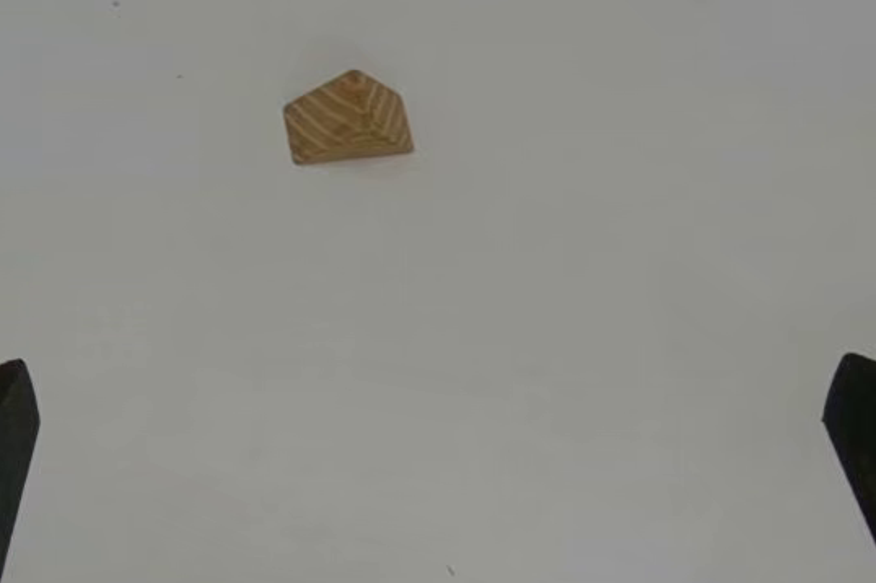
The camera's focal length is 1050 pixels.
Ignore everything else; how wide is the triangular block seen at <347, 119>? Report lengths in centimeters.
3.2 centimeters.

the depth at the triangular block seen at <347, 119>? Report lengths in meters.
0.386 meters.

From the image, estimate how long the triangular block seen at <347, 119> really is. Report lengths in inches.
1.8 inches.

